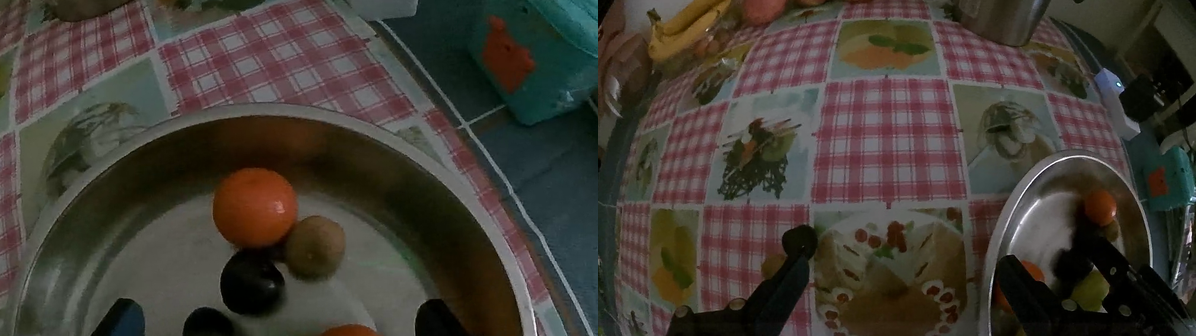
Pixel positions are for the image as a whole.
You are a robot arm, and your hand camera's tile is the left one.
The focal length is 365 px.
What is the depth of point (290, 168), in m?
0.176
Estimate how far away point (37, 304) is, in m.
0.146
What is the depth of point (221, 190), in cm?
15.7
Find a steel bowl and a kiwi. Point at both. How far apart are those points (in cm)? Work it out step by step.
Steel bowl: at (72, 211), depth ≈ 15.6 cm
Kiwi: at (316, 245), depth ≈ 15.0 cm
Gap across the image ≈ 11.6 cm
Depth gap = 15.6 − 15.0 = 0.6 cm
Straight-line distance = √(gap across the image² + depth gap²) = √(11.6² + 0.6²) = 11.6 cm
